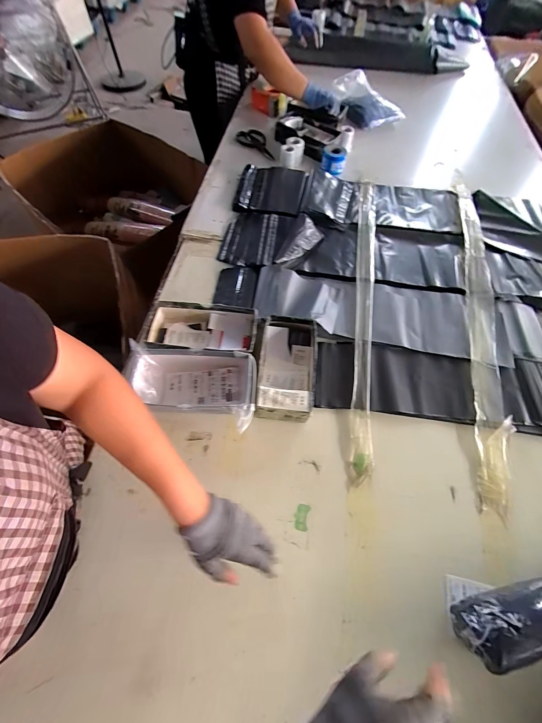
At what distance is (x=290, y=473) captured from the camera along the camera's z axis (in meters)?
0.53

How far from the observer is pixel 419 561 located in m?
0.47

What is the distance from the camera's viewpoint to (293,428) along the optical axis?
0.57 m

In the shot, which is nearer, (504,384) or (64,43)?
(504,384)

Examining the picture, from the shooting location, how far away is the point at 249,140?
3.059 feet

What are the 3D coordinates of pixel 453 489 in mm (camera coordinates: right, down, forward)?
(339, 238, 526)

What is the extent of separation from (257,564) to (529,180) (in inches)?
52.38

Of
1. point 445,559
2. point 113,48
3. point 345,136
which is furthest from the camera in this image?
point 113,48

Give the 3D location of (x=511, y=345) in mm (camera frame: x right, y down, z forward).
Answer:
(546, -35, 648)

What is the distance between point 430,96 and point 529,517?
1324 millimetres

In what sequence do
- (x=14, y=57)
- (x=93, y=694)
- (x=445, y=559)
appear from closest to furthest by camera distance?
(x=93, y=694) < (x=445, y=559) < (x=14, y=57)

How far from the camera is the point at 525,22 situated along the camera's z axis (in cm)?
150.4

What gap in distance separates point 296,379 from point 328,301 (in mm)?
220

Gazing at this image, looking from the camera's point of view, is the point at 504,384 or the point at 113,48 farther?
the point at 113,48

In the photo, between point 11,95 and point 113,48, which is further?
point 113,48

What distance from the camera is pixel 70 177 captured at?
1234 millimetres

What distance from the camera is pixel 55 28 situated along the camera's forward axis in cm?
123.0

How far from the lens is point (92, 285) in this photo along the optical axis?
887mm

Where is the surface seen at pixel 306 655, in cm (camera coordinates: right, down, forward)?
(5.2, 42.8, 40.9)

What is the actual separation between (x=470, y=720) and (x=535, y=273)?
36.38 inches

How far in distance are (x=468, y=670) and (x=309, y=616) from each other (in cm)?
23.2

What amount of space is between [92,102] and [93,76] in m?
0.13

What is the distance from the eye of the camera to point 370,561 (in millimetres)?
464
